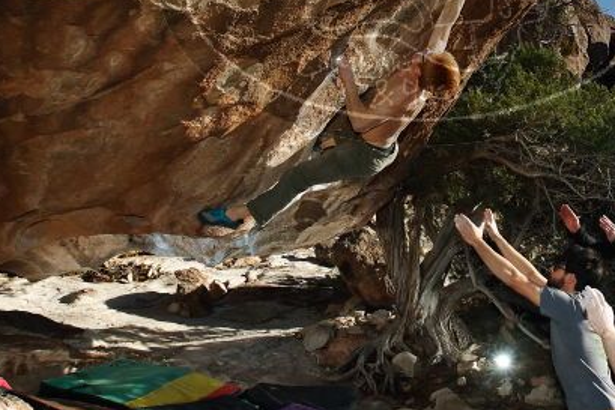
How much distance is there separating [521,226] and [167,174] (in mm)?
4479

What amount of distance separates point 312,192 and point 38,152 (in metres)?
3.05

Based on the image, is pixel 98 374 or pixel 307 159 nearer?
pixel 307 159

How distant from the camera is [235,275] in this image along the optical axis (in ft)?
46.3

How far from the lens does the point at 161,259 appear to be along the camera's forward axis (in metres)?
14.9

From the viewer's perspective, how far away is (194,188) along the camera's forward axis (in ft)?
17.8

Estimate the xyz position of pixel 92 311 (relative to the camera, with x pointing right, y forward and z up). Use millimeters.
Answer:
(-2980, 10744, -1480)

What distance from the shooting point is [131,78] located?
4359mm

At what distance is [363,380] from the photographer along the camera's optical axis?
7.92 metres

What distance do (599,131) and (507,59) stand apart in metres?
1.60

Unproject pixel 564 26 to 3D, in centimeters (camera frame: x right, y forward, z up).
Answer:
(363, 931, 253)

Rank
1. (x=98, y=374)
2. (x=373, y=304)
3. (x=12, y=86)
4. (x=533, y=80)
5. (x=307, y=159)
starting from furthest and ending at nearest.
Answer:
(x=373, y=304) > (x=533, y=80) > (x=98, y=374) > (x=307, y=159) > (x=12, y=86)

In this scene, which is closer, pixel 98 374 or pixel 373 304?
pixel 98 374

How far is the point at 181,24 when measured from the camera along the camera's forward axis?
407 centimetres

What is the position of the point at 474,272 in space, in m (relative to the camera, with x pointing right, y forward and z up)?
(1.95, 8.05, -0.80)

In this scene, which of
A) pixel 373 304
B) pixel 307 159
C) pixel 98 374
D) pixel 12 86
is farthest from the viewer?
pixel 373 304

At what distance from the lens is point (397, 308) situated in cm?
830

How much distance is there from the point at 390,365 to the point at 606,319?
5.69 m

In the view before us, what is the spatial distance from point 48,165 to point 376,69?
239cm

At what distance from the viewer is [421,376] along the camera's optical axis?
25.4ft

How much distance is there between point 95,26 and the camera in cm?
393

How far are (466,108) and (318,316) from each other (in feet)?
15.6
